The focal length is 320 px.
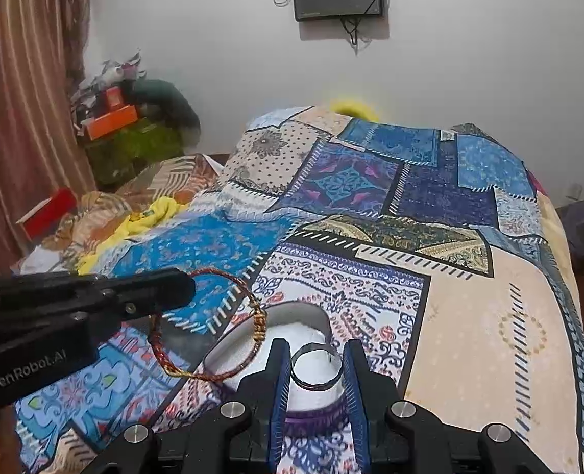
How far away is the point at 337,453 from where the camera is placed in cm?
16.2

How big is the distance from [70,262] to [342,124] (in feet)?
2.732

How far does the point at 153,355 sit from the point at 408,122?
1.451 m

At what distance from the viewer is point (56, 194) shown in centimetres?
106.7

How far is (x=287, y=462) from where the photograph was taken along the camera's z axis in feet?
0.524

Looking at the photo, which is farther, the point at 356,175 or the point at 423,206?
the point at 356,175

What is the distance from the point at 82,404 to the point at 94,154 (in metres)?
1.782

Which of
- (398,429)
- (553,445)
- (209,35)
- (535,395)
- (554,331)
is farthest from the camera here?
(209,35)

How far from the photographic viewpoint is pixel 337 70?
1340 millimetres

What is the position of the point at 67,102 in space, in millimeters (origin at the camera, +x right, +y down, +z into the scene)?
(-1402, -881, 1473)

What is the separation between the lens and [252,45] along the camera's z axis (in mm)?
1399

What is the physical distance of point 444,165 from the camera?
658mm

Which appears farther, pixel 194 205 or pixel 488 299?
pixel 194 205

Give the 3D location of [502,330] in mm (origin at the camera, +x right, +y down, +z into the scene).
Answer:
(196, 83, 238)

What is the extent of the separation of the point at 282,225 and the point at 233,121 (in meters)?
1.438

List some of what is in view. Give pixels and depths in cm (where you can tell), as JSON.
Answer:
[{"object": "thin silver ring", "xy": [317, 369]}, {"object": "curtain", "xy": [0, 78]}, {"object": "heart-shaped purple tin", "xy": [317, 412], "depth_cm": 16.7}]

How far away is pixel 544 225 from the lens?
1.568 ft

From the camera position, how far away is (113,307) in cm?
11.5
